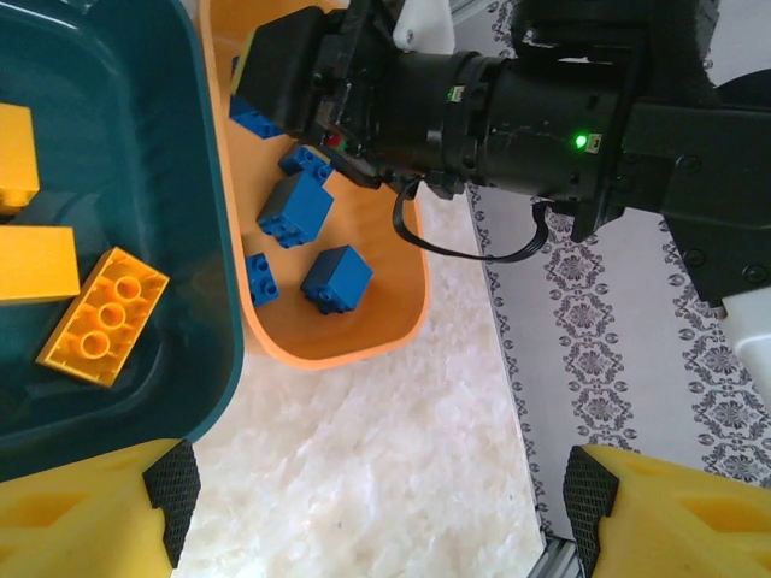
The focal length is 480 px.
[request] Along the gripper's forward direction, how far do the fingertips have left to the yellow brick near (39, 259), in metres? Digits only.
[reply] 0.122
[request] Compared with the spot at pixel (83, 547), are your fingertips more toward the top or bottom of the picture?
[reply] top
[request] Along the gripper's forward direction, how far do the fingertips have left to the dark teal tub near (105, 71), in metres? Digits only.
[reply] 0.223
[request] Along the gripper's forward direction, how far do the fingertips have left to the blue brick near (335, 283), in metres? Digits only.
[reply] 0.236
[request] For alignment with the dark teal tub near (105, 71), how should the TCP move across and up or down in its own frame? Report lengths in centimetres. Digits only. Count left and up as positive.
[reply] 15.7, 6.8
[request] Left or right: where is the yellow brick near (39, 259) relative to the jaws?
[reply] left
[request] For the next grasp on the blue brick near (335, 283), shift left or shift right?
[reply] left
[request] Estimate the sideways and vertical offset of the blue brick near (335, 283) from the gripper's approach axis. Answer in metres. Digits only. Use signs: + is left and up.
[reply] 0.032, -0.070
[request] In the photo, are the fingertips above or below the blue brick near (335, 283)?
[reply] below
